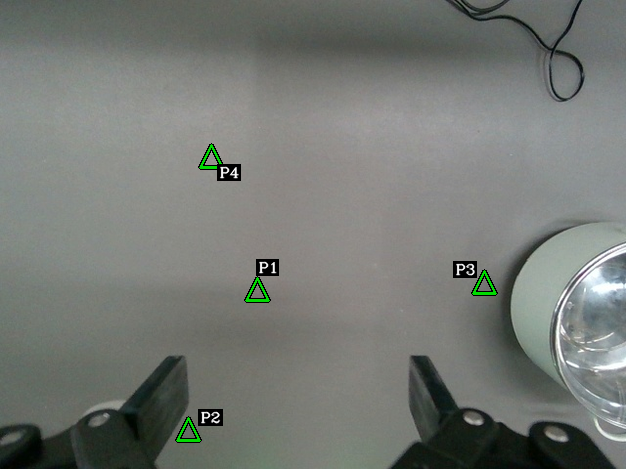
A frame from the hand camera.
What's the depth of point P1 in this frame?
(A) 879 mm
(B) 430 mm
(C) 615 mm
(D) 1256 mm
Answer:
C
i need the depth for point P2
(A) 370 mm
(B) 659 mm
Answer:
B
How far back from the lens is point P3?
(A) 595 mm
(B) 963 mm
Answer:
A
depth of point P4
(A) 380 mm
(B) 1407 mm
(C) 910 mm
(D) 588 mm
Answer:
D
